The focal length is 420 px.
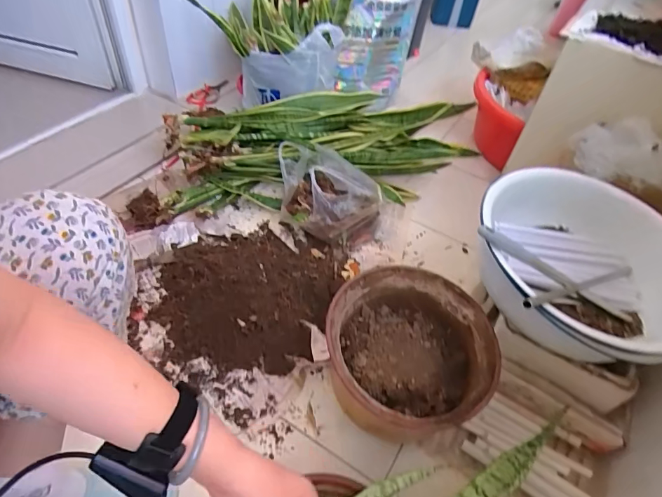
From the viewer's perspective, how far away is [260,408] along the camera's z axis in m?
0.73

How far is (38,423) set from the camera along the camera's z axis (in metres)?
0.50

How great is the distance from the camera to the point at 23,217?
15.05 inches

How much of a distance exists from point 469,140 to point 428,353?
3.290 ft

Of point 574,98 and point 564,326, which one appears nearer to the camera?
point 564,326

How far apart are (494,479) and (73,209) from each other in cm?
61.2

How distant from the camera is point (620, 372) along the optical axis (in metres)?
0.68

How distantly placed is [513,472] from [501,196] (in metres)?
0.44

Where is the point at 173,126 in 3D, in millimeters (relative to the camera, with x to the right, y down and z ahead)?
(-398, -308, 1063)

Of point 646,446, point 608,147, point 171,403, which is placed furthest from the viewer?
point 608,147

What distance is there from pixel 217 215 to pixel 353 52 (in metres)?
0.70

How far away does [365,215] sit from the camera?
3.143 ft

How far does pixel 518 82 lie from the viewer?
132.8 centimetres

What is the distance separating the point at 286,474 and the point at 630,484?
23.00 inches

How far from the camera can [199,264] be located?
86.9 cm

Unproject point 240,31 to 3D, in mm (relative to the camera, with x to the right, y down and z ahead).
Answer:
(-265, -630, 1226)

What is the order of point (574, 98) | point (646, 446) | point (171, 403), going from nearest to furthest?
point (171, 403) → point (646, 446) → point (574, 98)

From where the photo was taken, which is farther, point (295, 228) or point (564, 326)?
point (295, 228)

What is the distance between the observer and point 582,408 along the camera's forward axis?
711mm

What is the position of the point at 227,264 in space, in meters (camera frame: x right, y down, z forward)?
(-0.211, 0.032, 0.859)

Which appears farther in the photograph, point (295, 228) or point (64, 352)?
point (295, 228)

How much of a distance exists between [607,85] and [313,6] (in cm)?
80.5

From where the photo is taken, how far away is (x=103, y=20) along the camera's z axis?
1151 millimetres
